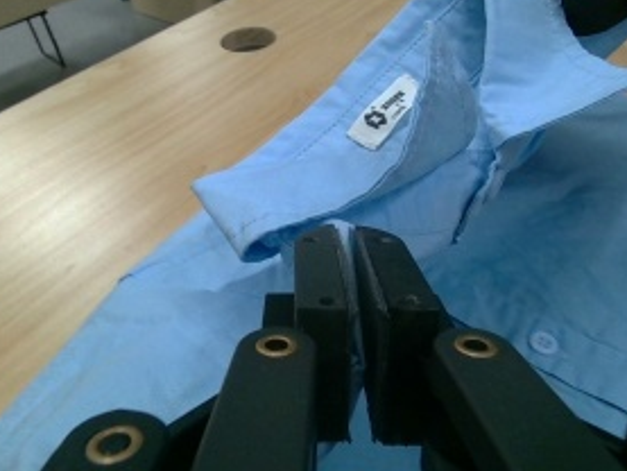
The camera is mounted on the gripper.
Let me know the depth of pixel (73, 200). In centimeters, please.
28.8
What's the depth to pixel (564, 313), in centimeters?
21.1
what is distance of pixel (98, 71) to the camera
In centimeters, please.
40.3
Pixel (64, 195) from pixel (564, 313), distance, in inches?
10.8
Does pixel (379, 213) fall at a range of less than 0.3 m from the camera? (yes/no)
yes
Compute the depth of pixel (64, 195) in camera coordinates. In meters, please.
0.291
